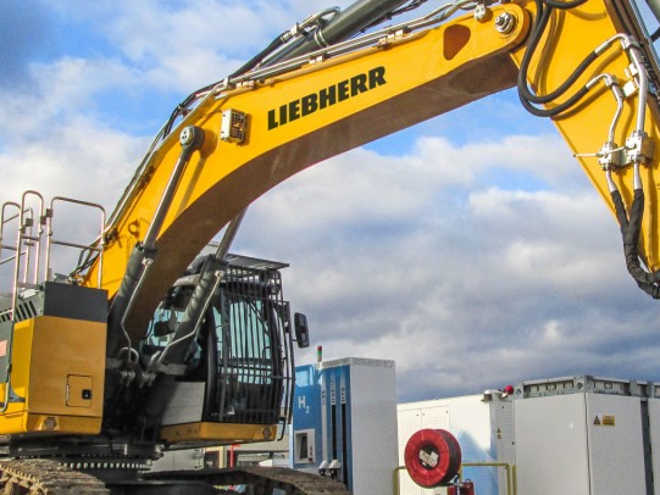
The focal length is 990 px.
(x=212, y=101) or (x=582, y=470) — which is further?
(x=582, y=470)

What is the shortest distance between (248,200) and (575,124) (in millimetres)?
4468

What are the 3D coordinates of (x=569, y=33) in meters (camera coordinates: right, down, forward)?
(1.57, -1.41, 6.47)

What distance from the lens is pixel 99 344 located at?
1009 centimetres

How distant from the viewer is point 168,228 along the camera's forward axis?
10193 millimetres

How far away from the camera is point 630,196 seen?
5704mm

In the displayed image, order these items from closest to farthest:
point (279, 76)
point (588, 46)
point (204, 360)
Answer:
point (588, 46), point (279, 76), point (204, 360)

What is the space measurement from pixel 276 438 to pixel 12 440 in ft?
8.97

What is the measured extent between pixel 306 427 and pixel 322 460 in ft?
1.73

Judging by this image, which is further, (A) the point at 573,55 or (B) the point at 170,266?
(B) the point at 170,266

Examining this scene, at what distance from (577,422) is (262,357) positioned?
15.1ft

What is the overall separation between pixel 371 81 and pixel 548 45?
1867 millimetres

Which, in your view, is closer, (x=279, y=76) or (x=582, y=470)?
(x=279, y=76)

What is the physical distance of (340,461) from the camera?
13219mm

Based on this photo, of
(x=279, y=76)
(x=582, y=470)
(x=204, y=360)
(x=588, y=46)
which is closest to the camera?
(x=588, y=46)

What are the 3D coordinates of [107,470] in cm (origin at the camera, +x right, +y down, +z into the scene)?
(-238, 240, 1094)

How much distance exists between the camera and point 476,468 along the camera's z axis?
14.4 m

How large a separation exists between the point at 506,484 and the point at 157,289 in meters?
5.86

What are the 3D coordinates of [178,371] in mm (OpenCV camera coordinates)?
(-1611, 1328, 10812)

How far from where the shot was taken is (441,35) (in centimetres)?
754

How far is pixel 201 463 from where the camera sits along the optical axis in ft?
59.6

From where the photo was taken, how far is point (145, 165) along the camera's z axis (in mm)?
10594

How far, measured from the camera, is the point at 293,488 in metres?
10.7
